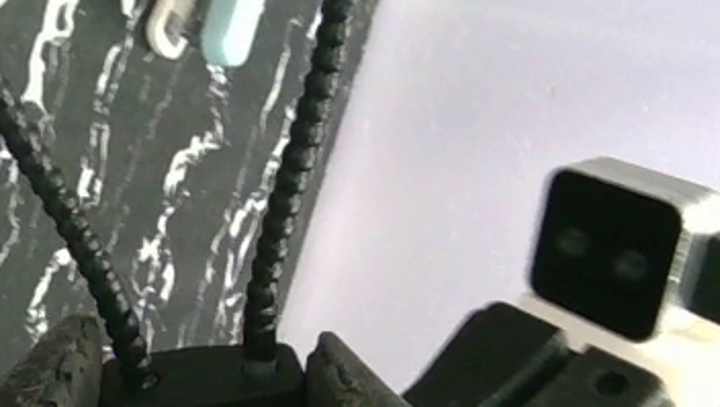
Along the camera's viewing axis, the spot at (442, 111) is 790 mm out.
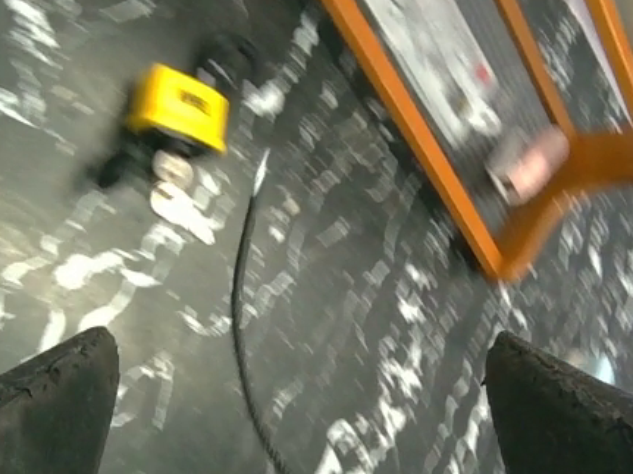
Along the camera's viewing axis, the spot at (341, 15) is 420 mm out.
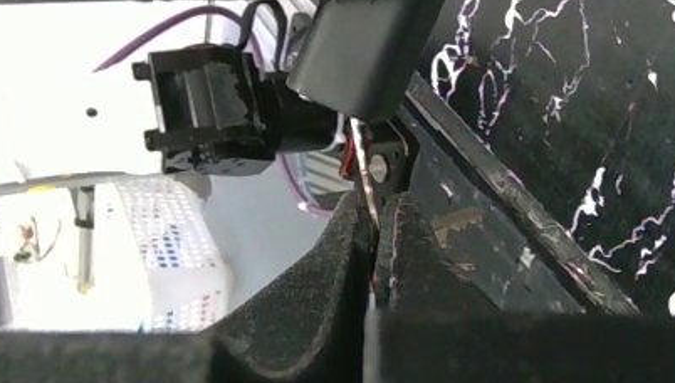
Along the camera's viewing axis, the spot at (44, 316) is 1768 mm out.
